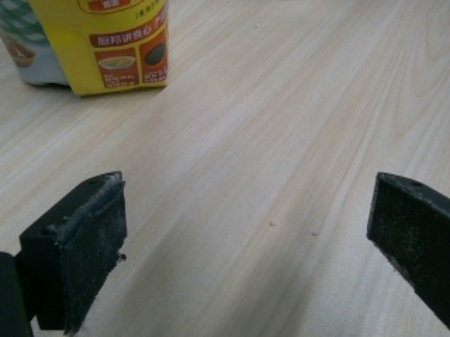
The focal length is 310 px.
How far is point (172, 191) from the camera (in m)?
0.135
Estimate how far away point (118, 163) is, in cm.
14.0
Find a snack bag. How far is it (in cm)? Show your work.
Pixel: (106, 32)
Endpoints: (52, 47), (166, 47)
Span in the image = 166 − 52 = 114 px
True span ≈ 4.7 cm
Distance from the camera = focal length × true span / span in the image = 310 × 4.7 / 114 = 12.8 cm
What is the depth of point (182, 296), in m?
0.113
